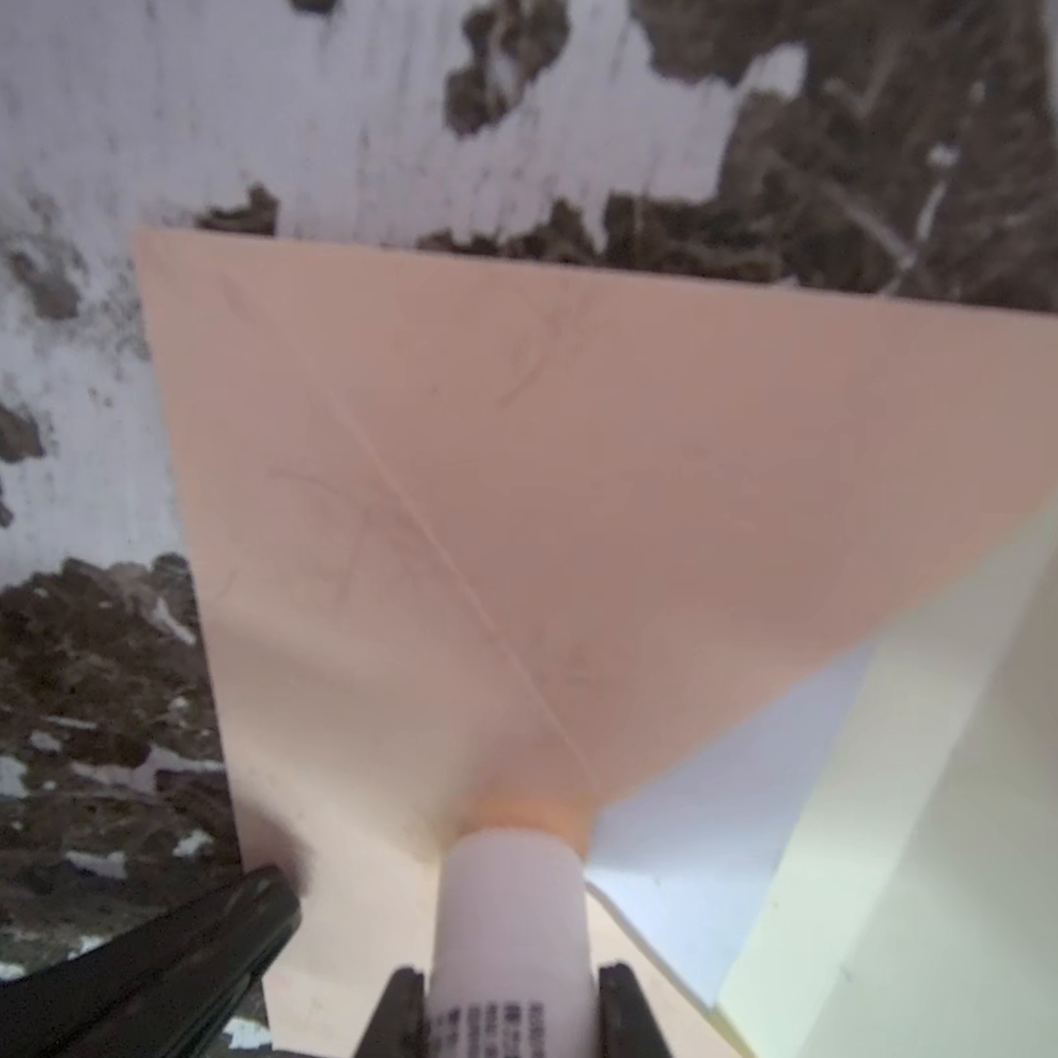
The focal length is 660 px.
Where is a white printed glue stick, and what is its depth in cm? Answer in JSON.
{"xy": [513, 1047], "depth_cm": 7.6}
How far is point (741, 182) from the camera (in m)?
0.072
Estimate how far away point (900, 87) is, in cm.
6.8
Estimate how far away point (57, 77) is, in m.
0.069
